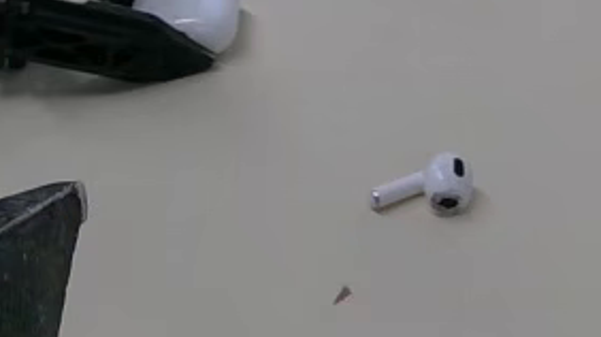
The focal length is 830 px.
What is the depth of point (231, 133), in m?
0.30
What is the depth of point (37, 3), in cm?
30.4
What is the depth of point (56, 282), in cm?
9.4
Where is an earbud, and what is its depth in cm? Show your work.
Position in the image: (446, 180)
Edges: (386, 184), (472, 184)
Size in the image = 472 - 386 = 86 px
True size ≈ 2.7 cm
Distance from the camera = focal length × true size / size in the image = 830 × 2.7 / 86 = 26.1 cm
